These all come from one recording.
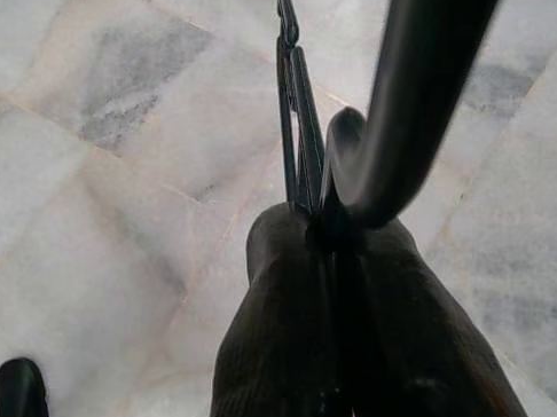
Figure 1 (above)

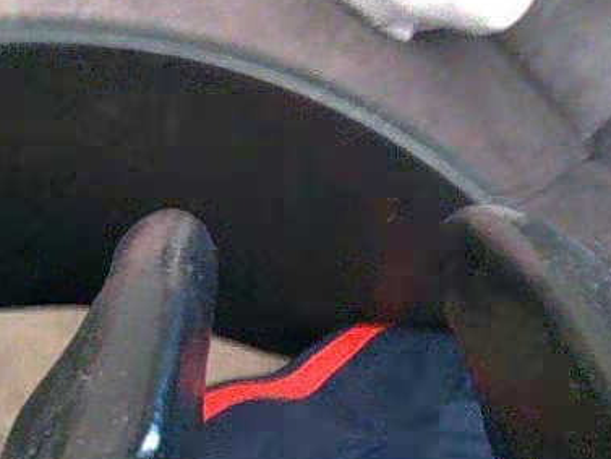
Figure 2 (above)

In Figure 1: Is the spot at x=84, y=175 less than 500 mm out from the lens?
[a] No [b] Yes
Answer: [a]
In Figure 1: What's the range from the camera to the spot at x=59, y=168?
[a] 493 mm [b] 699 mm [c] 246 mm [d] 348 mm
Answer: [b]
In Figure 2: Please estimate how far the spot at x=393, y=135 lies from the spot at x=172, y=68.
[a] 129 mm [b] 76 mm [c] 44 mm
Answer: [b]
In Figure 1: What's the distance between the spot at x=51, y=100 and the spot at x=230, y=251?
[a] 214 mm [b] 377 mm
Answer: [b]
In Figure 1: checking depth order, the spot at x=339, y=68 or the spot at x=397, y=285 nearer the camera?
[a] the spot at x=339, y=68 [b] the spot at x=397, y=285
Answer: [b]
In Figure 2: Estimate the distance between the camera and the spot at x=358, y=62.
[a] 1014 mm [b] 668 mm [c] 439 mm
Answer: [b]
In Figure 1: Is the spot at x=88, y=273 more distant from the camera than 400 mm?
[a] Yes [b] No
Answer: [a]
